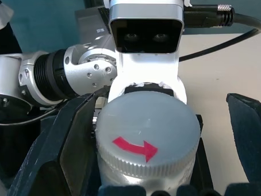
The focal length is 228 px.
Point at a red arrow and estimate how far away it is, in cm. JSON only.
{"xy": [136, 148], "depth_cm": 9.9}
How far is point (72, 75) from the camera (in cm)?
22.8
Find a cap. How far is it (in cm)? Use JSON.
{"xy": [148, 130], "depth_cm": 10.6}
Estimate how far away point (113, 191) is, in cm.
6.3
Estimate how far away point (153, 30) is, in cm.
12.9
